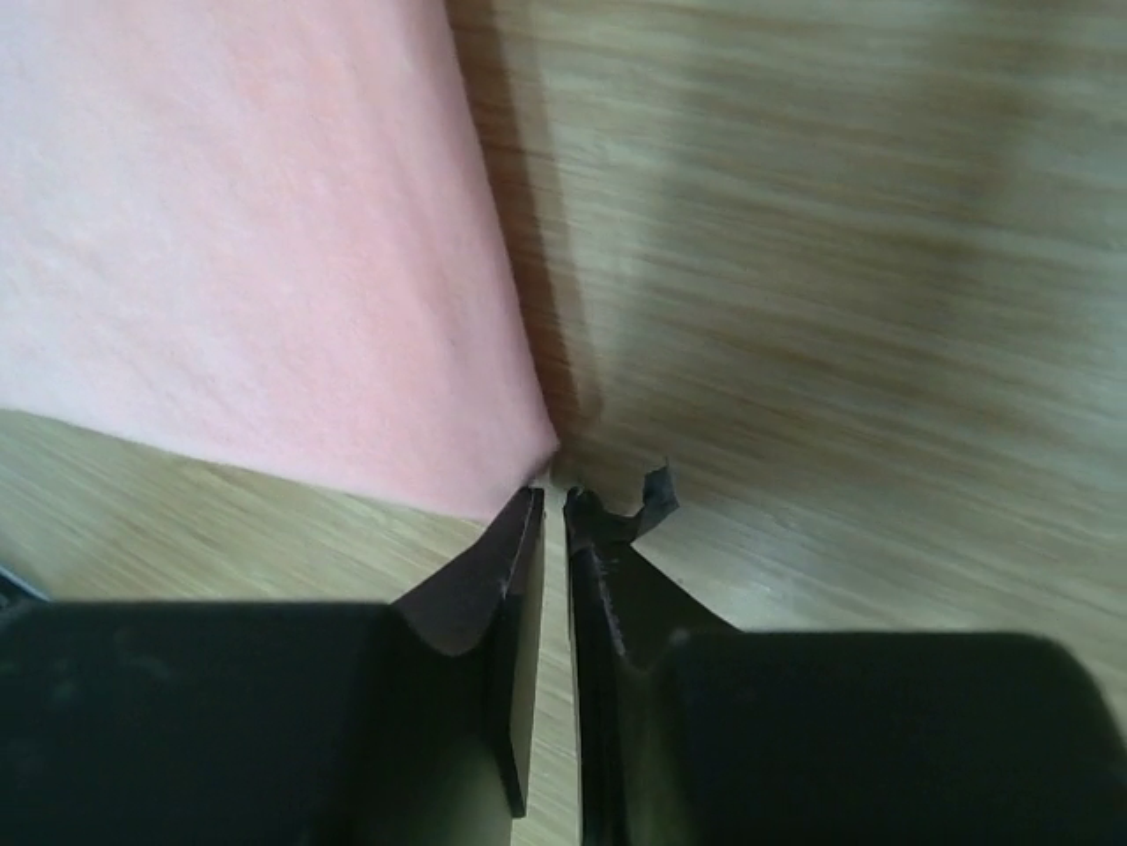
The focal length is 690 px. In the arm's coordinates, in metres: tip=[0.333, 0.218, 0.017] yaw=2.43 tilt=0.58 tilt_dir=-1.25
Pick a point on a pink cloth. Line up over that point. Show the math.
Pink cloth: at (256, 277)
Going straight down, the gripper lands at: (563, 493)
Offset right in the image ≈ -0.064 m
Offset up in the image ≈ 0.044 m
Image right, in the arm's axes = (cos(yaw), sin(yaw)) = (cos(2.43), sin(2.43)) = (-0.757, 0.653)
Image up, in the arm's axes = (-sin(yaw), cos(yaw)) = (-0.653, -0.757)
Move = offset right · image right + offset up · image up = -0.064 · (-0.757, 0.653) + 0.044 · (-0.653, -0.757) = (0.020, -0.075) m
Target = tip + move = (0.333, 0.218) + (0.020, -0.075) = (0.353, 0.143) m
Distance to move = √(0.020² + (-0.075)²) = 0.078 m
Lined up before moving (within 0.02 m)? 0.078 ≥ 0.02, so no
